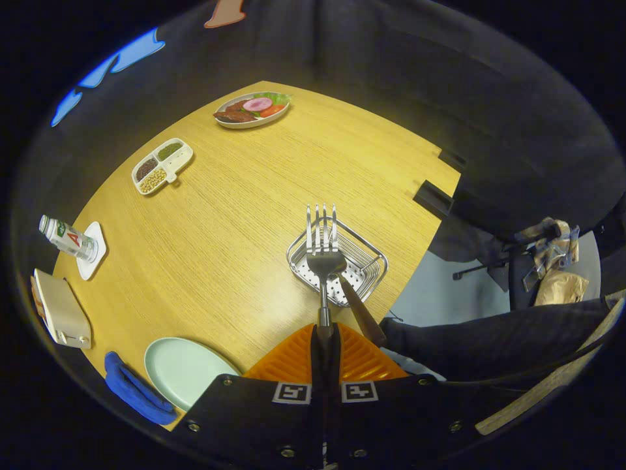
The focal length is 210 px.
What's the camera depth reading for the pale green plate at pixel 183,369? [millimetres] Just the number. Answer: 209
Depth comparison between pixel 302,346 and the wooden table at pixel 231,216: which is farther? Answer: wooden table at pixel 231,216
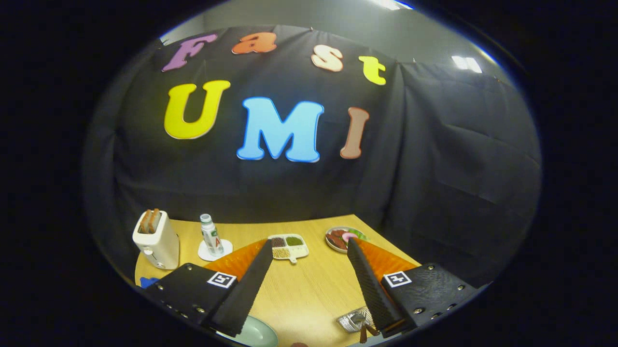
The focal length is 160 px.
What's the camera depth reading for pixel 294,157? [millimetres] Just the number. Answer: 645
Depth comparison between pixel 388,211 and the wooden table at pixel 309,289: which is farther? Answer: pixel 388,211
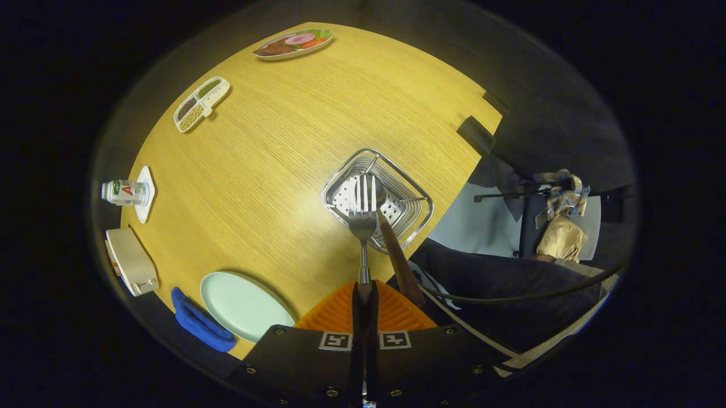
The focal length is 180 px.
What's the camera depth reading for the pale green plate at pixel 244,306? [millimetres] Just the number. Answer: 220
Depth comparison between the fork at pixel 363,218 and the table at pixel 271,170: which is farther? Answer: table
